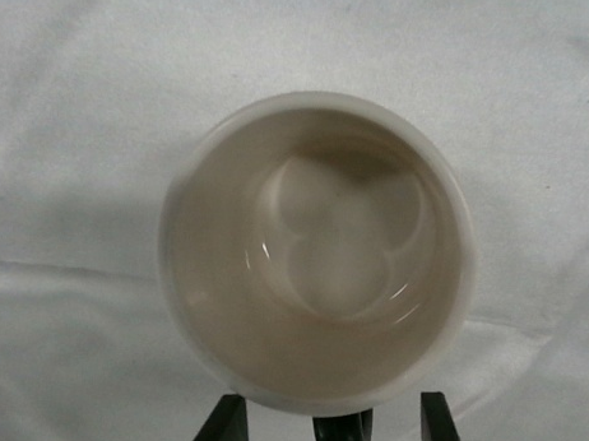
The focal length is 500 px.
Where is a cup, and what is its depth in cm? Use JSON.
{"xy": [316, 235], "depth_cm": 21.2}
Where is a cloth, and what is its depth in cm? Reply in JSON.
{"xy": [583, 69], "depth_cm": 21.2}
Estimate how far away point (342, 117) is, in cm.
20.0
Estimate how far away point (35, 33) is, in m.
0.228
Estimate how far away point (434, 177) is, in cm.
20.7
